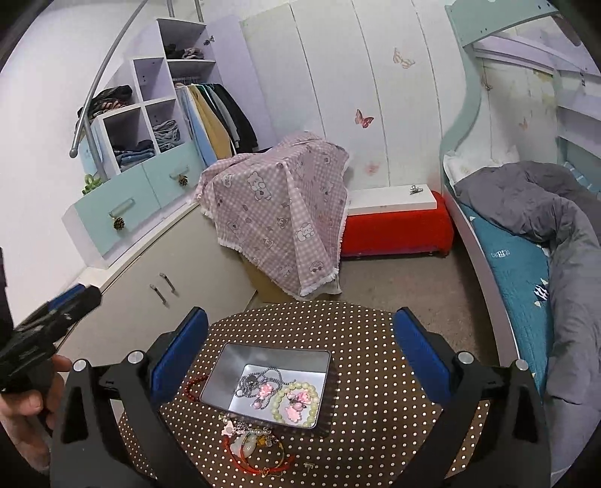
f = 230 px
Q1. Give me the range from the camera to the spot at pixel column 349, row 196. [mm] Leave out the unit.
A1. 1486

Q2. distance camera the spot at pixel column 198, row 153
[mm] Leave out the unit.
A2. 1089

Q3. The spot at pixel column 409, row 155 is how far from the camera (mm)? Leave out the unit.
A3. 1313

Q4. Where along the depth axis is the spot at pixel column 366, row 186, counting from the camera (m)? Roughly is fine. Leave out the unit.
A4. 1.53

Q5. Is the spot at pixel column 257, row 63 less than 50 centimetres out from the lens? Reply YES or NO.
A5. NO

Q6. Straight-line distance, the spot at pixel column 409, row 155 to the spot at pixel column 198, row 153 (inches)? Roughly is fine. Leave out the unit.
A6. 50

